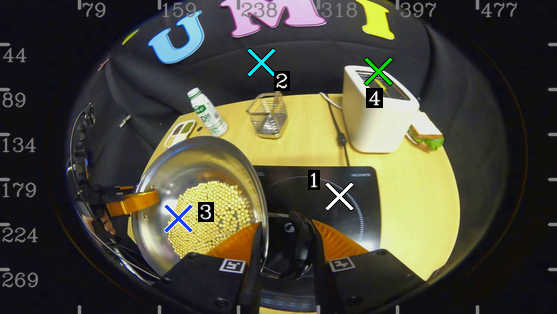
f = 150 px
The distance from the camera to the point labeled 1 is 22.6cm.
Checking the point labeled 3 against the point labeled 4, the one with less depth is the point labeled 3.
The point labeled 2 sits 50.7cm from the camera.
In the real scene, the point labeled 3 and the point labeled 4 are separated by 57.4cm, point to point.
